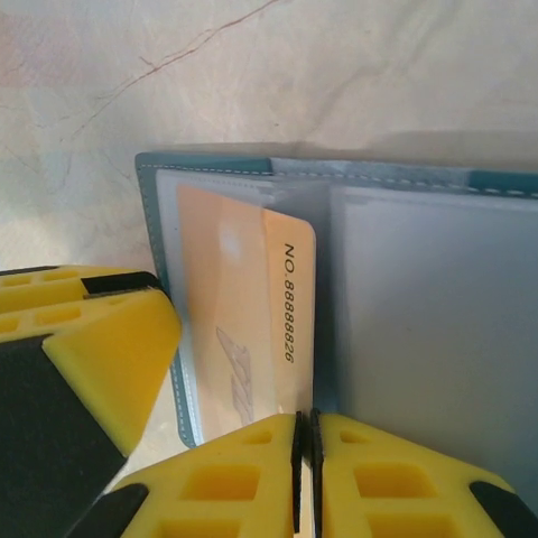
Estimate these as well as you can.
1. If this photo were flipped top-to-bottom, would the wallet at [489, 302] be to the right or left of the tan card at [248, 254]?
right
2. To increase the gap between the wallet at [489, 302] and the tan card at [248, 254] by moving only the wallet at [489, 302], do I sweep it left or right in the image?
right
